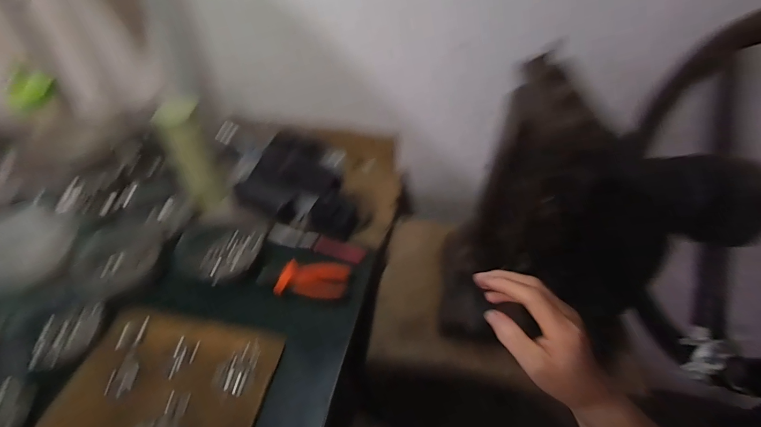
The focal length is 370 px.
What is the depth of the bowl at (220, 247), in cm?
64.6
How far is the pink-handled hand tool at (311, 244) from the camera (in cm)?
67.6
